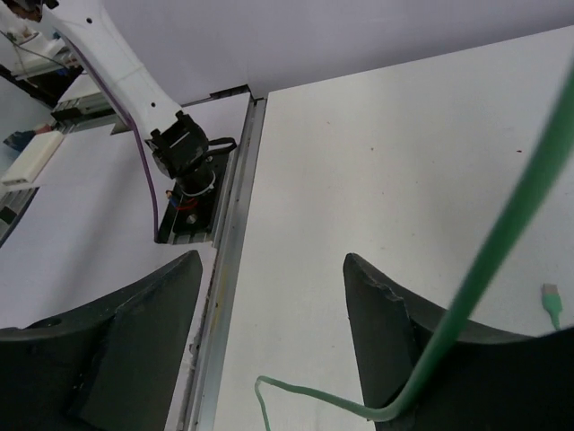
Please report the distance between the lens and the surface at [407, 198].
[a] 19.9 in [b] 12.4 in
[a]
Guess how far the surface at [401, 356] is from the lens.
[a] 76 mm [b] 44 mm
[a]
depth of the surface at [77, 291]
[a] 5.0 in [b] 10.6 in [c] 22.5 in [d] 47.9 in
[c]
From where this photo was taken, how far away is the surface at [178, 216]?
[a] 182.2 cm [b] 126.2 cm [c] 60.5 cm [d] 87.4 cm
[c]
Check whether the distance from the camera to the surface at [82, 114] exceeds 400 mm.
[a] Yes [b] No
[a]
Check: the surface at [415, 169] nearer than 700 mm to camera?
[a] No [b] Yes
[b]
